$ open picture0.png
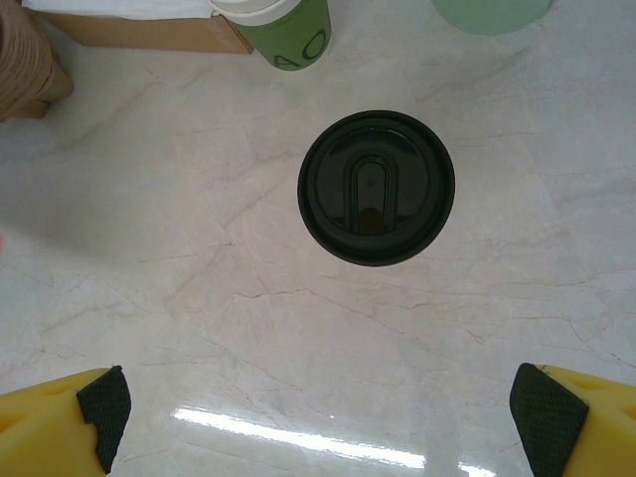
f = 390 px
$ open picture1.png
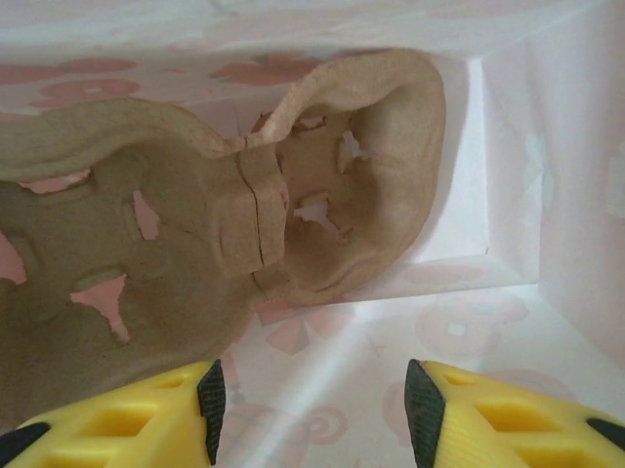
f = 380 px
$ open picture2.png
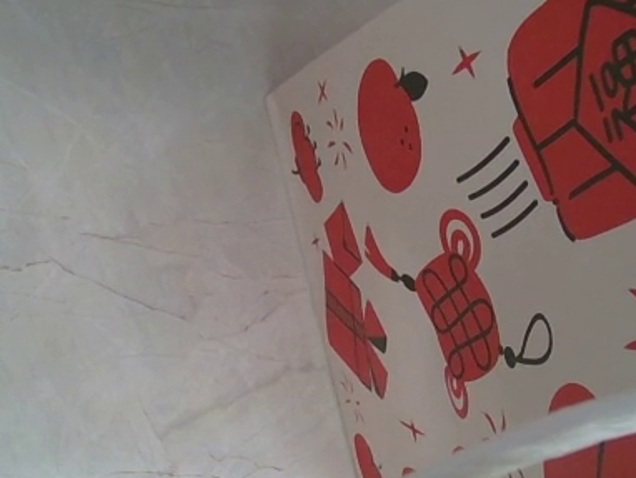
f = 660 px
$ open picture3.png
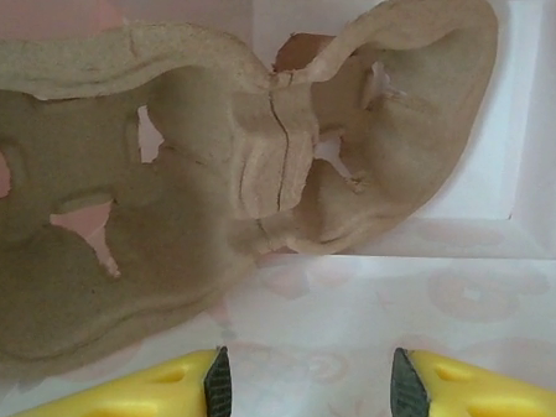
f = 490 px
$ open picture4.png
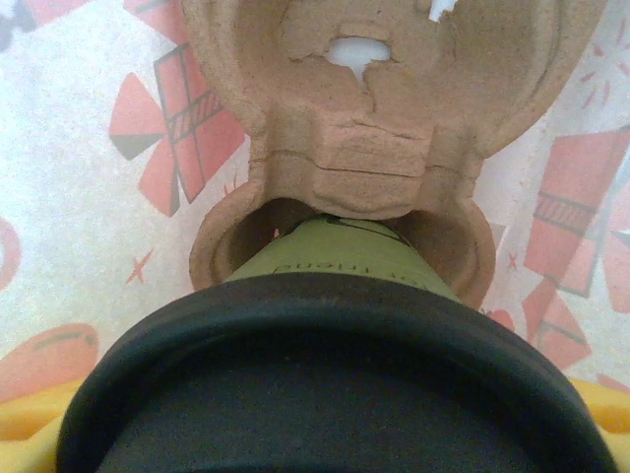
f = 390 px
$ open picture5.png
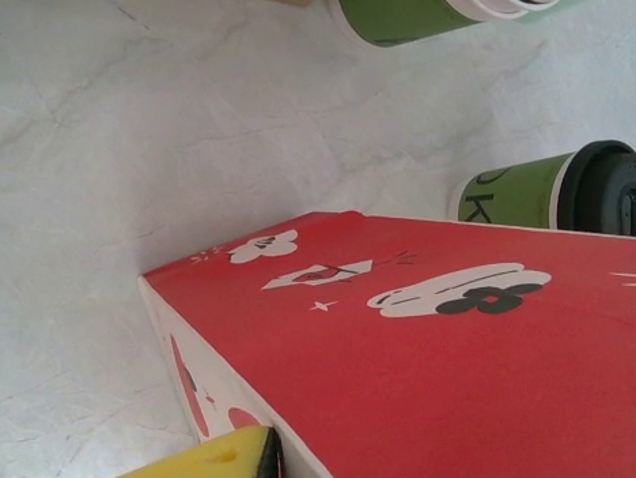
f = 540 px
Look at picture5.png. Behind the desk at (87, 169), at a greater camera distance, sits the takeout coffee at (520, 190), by 0.068 meters.
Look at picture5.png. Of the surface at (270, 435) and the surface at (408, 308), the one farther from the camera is the surface at (408, 308).
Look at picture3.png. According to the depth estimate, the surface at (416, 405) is 0.075 meters from the camera.
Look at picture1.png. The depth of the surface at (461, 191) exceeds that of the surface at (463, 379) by 0.145 meters.
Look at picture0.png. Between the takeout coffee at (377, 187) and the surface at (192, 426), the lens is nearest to the takeout coffee at (377, 187).
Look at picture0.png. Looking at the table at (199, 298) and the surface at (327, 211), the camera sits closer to the surface at (327, 211).
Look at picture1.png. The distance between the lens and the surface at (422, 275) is 0.232 meters.
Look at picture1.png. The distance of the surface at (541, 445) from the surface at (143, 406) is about 0.066 meters.
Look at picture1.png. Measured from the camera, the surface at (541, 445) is 0.056 meters away.
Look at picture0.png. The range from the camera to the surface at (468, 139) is 0.317 meters.
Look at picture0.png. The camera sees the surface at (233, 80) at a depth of 0.373 meters.
